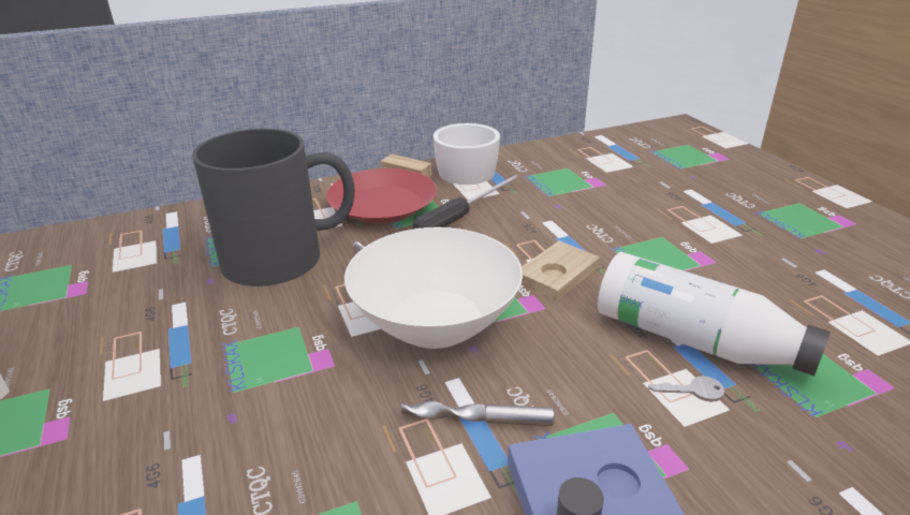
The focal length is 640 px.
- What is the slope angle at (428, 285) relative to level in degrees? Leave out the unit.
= 45
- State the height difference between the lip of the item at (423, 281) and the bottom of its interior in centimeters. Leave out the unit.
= 4.1
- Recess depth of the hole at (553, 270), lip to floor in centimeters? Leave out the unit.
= 0.7
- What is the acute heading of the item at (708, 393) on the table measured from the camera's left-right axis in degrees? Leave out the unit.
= 5
